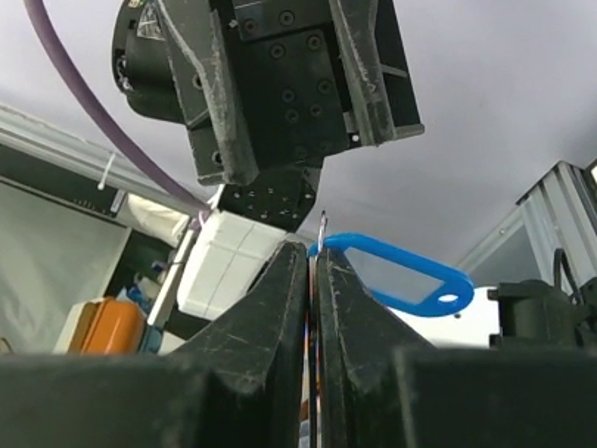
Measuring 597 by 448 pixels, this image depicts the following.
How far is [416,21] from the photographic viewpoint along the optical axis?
2.039 ft

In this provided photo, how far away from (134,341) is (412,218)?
1.977 metres

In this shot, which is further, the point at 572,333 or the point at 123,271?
the point at 123,271

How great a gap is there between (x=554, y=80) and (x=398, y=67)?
523 mm

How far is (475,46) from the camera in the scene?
636 millimetres

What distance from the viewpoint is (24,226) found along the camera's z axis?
2.966 m

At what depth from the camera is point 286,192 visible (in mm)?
364

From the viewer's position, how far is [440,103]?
0.695 m

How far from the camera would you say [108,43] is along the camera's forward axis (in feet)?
2.185

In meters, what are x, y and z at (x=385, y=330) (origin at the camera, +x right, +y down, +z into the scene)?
(0.014, 0.016, 0.091)

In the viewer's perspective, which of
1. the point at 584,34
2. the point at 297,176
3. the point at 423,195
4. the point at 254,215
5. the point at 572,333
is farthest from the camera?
the point at 423,195

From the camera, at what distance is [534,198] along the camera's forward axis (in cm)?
77.8

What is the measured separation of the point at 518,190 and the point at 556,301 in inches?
11.57

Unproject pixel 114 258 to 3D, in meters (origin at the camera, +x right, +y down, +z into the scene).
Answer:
(-0.957, 0.176, 3.083)

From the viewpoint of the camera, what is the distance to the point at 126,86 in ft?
1.035

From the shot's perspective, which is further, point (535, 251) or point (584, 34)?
point (535, 251)

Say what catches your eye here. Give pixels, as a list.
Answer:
- blue oblong tag (397, 276)
- thin metal strip (323, 230)

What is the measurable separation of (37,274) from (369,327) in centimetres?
302.4
